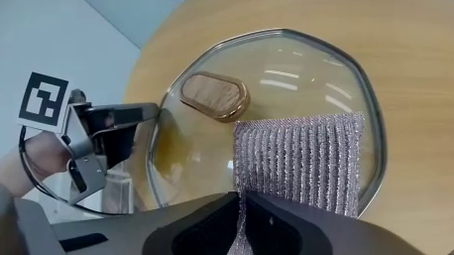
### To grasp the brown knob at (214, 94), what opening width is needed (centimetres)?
3.5cm

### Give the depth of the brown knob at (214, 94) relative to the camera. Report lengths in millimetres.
111mm

